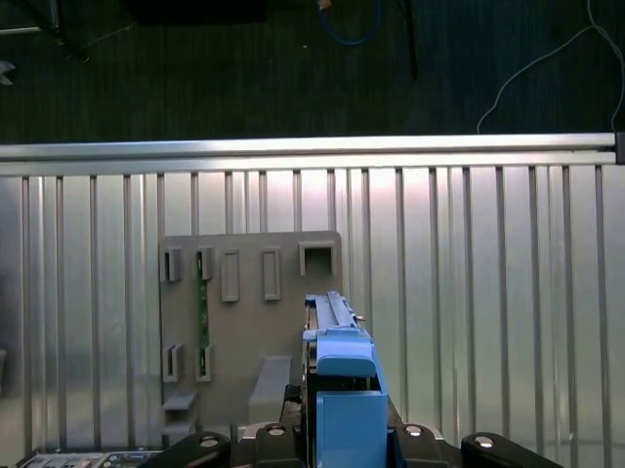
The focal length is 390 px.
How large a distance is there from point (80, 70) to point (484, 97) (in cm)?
133.6

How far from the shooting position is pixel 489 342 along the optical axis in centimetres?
45.0

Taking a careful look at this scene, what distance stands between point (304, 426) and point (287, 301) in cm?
32.2

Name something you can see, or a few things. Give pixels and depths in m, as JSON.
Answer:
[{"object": "thin green strip", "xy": [202, 313], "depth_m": 0.429}]

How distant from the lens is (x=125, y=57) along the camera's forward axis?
1.257m

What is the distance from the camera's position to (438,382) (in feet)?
1.470

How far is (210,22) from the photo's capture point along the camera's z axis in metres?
1.264

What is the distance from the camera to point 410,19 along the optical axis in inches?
46.44

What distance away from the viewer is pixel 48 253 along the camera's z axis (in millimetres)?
442

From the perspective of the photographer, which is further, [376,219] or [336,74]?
[336,74]

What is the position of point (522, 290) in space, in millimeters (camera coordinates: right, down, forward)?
(247, 60, 451)

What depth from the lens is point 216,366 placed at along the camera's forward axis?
0.435m

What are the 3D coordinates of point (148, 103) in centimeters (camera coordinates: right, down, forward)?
(-53.5, -44.1, 125.2)

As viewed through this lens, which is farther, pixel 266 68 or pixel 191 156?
pixel 266 68

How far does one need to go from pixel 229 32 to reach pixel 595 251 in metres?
1.228

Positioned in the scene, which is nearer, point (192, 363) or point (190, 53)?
point (192, 363)

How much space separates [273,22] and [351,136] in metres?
0.455

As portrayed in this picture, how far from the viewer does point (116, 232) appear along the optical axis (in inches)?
17.49
